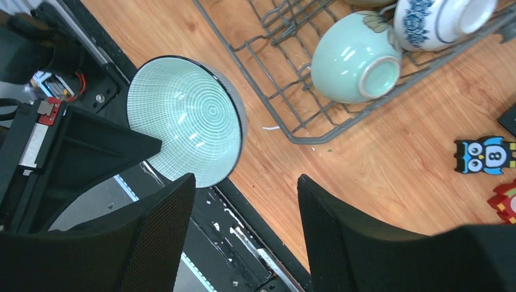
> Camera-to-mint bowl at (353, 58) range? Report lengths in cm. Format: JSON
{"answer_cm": 29.7}
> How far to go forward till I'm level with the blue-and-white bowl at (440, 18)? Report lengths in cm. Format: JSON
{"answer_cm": 21.6}
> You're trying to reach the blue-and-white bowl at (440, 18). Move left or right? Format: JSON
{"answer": "right"}
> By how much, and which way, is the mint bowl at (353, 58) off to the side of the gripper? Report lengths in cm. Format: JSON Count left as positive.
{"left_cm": -11.6}
